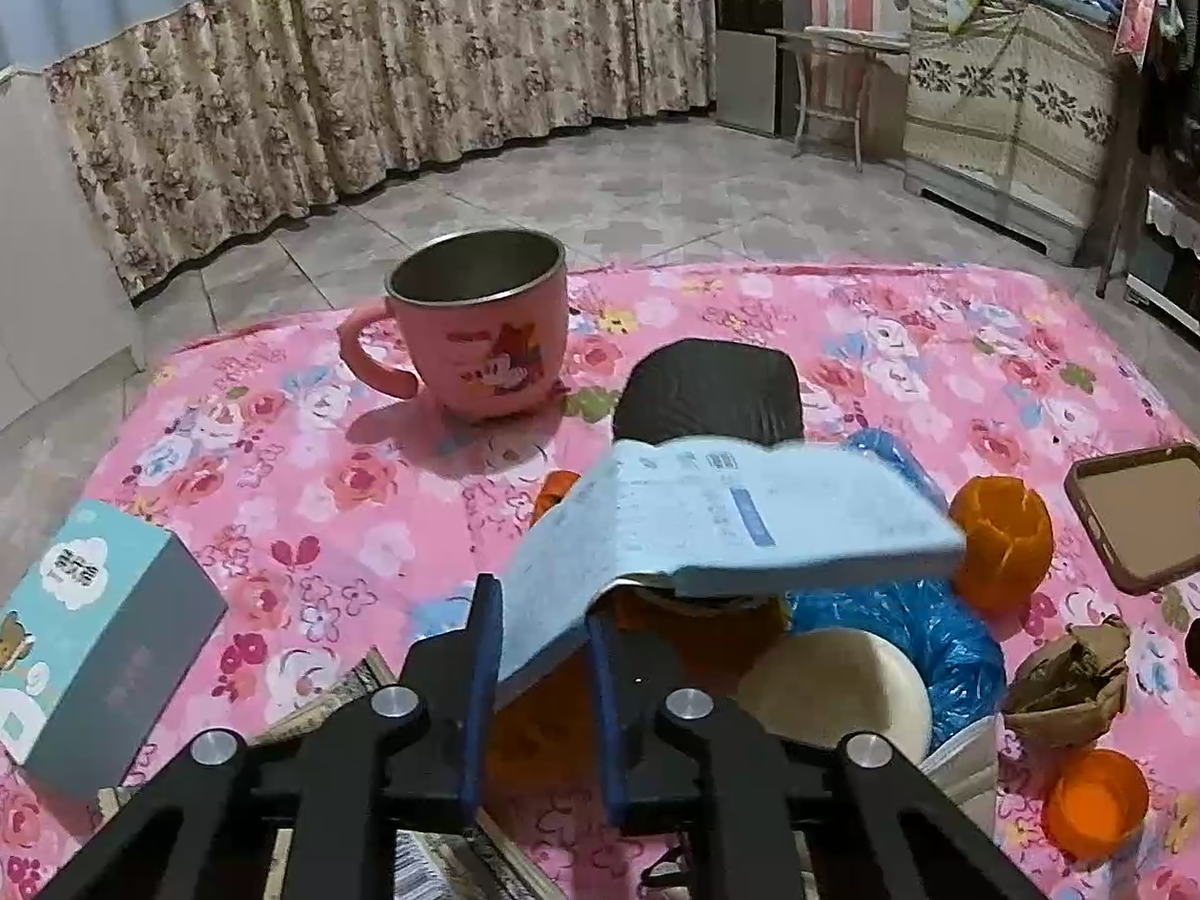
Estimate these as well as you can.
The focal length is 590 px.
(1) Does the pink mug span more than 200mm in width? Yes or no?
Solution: No.
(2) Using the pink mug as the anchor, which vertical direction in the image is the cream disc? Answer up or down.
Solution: Down.
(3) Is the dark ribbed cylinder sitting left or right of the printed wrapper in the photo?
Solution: Right.
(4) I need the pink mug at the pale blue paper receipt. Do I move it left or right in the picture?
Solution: Right.
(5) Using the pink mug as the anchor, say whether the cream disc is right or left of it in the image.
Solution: Right.
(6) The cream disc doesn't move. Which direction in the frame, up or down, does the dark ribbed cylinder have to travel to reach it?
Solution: Down.
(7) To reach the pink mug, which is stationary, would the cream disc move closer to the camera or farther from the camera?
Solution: Farther.
